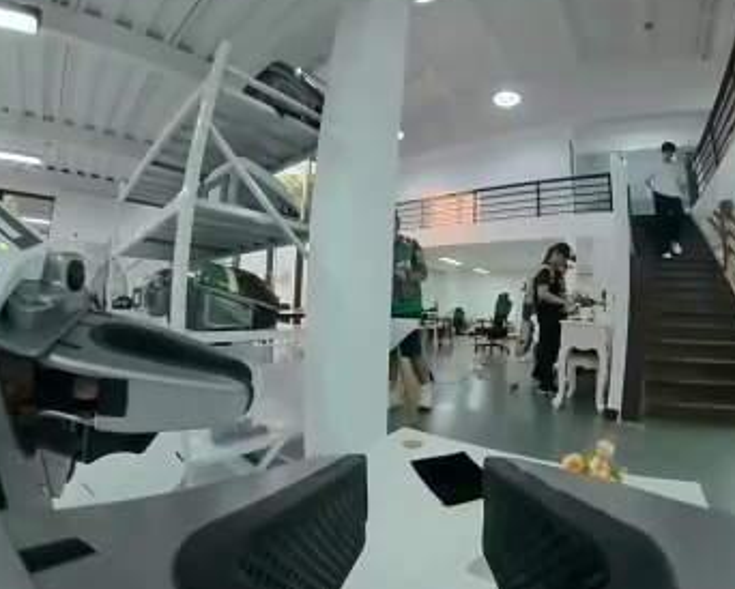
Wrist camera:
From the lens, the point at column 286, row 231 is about four feet away.
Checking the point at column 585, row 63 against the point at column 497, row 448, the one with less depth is the point at column 497, row 448.
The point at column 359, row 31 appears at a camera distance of four feet.
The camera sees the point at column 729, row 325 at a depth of six feet.
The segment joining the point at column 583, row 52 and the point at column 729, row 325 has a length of seventeen feet.
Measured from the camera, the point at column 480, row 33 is fourteen feet away.
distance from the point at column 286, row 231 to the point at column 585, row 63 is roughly twenty-three feet
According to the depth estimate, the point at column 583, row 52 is fourteen feet from the camera.
